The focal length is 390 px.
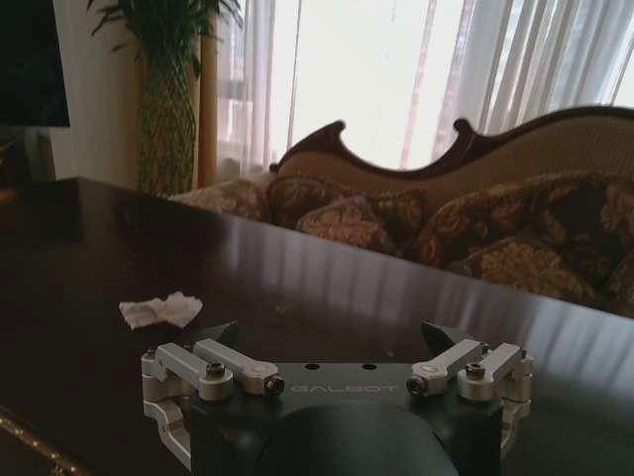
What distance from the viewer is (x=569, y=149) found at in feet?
4.773

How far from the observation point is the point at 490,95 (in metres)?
2.059

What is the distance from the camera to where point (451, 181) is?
5.475ft

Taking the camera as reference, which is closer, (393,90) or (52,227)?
(52,227)

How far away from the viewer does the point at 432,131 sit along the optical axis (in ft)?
7.297

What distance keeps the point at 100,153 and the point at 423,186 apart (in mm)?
2208

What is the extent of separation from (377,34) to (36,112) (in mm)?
1909

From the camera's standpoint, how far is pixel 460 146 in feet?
5.438

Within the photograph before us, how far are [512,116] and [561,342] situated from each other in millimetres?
1980

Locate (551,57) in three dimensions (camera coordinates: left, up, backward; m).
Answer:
(-1.182, 0.911, -1.907)

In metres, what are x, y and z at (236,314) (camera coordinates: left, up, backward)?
(0.082, -0.080, -0.415)

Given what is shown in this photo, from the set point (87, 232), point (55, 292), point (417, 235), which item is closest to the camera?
point (55, 292)

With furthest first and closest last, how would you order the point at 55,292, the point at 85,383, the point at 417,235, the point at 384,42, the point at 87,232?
the point at 384,42
the point at 417,235
the point at 87,232
the point at 55,292
the point at 85,383

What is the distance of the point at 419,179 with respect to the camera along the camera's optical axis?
5.717 ft

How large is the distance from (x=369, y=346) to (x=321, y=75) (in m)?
2.291

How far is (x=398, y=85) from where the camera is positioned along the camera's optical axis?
2.225m

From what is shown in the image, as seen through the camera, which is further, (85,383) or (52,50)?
(52,50)

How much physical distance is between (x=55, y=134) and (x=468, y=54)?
2.437 metres

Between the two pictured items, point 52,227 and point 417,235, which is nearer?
point 52,227

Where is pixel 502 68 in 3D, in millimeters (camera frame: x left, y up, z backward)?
(-990, 895, -2008)

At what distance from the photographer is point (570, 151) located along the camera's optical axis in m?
1.453

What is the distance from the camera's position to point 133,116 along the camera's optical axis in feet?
9.095

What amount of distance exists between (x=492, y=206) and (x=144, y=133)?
5.830 feet
